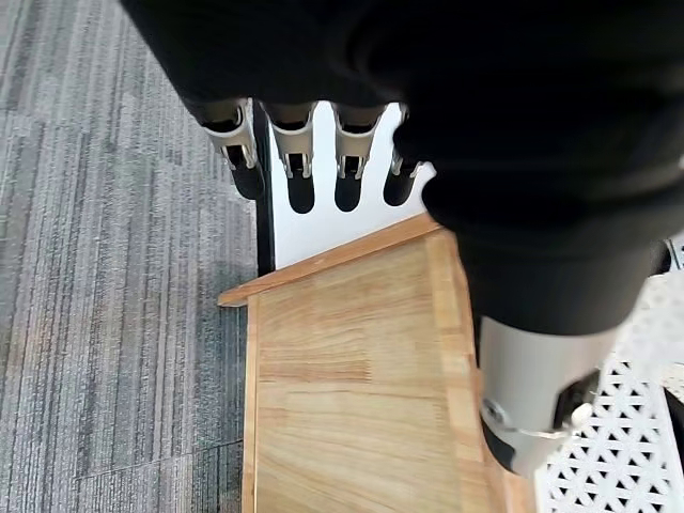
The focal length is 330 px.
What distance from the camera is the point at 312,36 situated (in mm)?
57

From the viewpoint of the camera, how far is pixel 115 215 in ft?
1.77

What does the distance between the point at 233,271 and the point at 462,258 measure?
2.121 feet

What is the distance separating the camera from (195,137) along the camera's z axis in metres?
0.68

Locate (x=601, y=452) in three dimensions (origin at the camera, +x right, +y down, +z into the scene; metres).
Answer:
(0.162, 0.114, 0.215)

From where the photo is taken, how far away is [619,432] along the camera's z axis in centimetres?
21.4

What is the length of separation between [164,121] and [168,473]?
0.61 metres

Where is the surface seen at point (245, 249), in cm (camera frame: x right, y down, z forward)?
(-21.7, -5.5, 69.6)

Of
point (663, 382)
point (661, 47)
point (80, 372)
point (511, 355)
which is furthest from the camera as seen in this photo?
point (80, 372)

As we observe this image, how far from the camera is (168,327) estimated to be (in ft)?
1.82

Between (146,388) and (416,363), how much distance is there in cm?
43.9

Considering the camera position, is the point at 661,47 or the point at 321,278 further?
the point at 321,278

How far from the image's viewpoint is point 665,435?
196 mm

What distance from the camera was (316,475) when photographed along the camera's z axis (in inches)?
14.30

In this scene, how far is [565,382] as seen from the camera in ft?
0.22

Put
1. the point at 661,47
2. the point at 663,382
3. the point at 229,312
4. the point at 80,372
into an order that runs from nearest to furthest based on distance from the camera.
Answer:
1. the point at 661,47
2. the point at 663,382
3. the point at 80,372
4. the point at 229,312

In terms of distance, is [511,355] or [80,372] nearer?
[511,355]

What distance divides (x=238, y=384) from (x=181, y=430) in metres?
0.11

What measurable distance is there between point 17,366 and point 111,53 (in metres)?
0.54

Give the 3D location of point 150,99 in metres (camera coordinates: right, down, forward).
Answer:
(-0.372, -0.329, 0.627)

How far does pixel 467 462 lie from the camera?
0.24 metres

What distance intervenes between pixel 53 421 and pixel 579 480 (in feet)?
1.88
